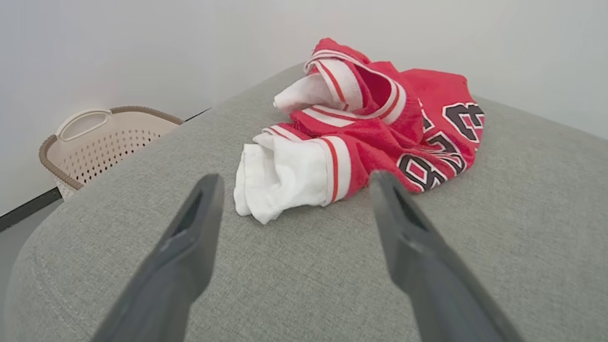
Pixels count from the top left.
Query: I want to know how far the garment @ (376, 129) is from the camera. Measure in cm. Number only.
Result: 30.4
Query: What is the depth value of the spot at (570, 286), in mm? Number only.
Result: 255
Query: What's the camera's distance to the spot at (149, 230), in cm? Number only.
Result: 27.4
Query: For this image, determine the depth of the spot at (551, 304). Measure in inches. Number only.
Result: 9.7
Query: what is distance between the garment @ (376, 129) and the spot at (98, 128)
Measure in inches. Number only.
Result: 34.2
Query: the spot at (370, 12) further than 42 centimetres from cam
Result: Yes
